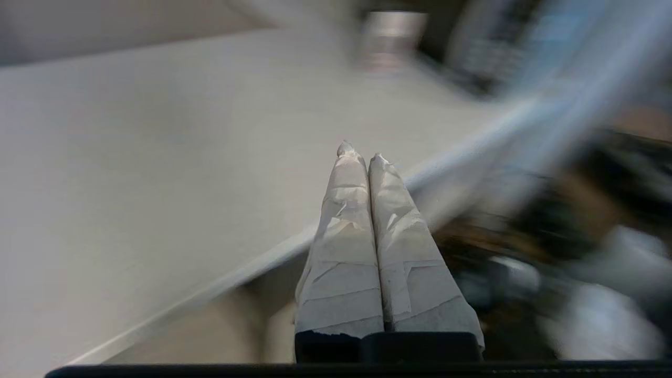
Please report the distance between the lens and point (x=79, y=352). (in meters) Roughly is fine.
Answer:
approximately 0.34 m
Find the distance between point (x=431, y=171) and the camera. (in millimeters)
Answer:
approximately 660 mm
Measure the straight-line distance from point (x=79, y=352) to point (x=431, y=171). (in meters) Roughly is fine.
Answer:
approximately 0.59 m
